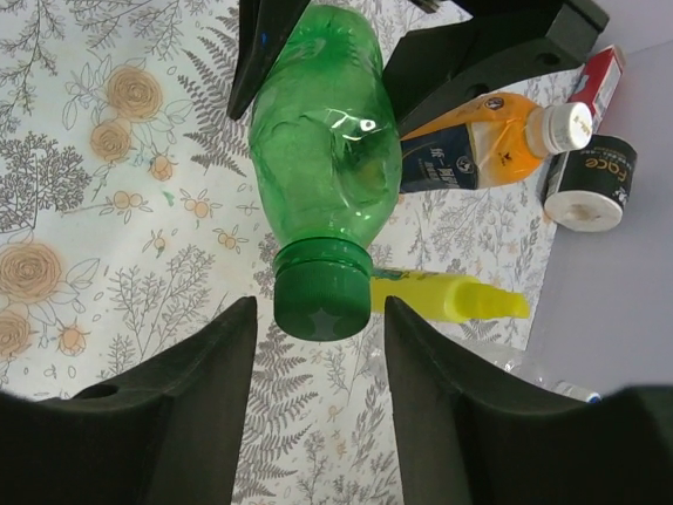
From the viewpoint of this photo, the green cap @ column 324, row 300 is 5 inches away.
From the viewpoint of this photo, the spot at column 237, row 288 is 15 inches away.
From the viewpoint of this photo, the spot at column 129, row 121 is 13 inches away.
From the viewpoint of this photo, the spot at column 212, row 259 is 15 inches away.
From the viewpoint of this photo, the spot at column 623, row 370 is 23 inches away.
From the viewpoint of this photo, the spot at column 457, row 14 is 22 inches away.
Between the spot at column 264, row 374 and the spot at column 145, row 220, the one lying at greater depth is the spot at column 264, row 374.
